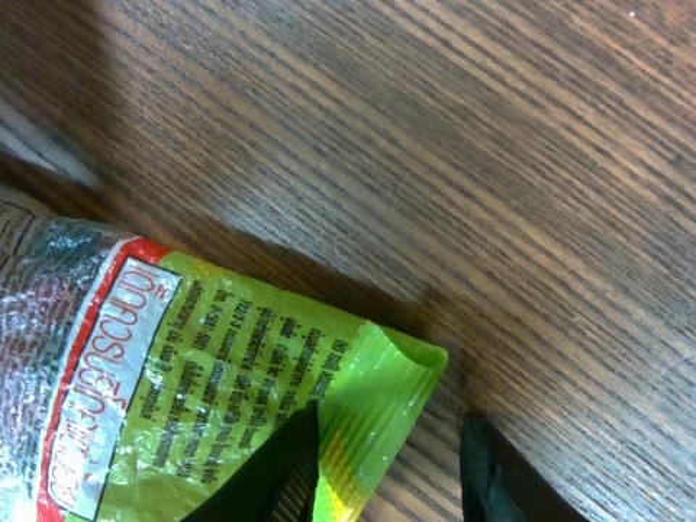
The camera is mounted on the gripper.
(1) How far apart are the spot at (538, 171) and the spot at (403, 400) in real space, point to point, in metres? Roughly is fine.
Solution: 0.05
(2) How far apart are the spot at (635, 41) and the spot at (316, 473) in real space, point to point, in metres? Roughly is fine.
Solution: 0.09
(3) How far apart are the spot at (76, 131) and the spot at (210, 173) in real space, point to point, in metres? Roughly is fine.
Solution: 0.03
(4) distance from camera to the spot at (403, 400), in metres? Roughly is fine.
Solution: 0.08
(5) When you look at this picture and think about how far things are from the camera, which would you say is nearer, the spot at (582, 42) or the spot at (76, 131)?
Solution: spot at (582, 42)
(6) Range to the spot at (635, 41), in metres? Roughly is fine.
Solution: 0.07
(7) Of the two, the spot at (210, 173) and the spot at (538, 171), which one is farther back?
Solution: spot at (210, 173)
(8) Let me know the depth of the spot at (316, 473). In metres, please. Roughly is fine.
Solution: 0.09
